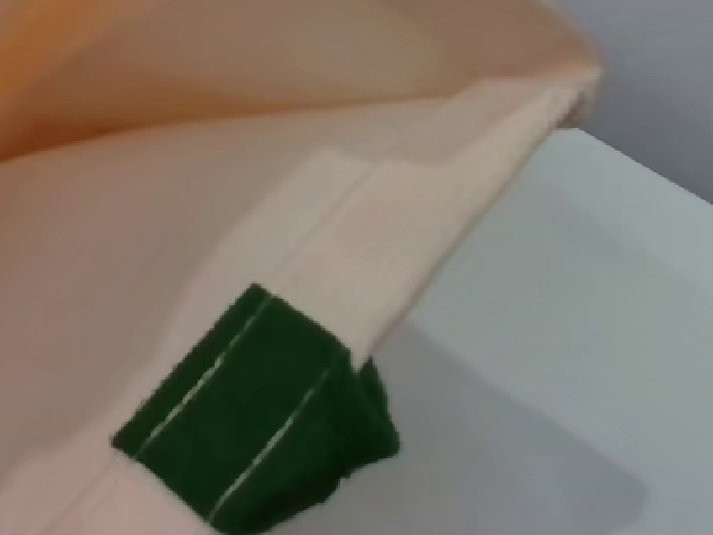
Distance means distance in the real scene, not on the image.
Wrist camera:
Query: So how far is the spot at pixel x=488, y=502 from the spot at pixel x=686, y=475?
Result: approximately 6 centimeters
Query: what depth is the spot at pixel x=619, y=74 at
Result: approximately 41 centimeters
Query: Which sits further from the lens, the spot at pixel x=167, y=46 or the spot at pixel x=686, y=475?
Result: the spot at pixel x=686, y=475
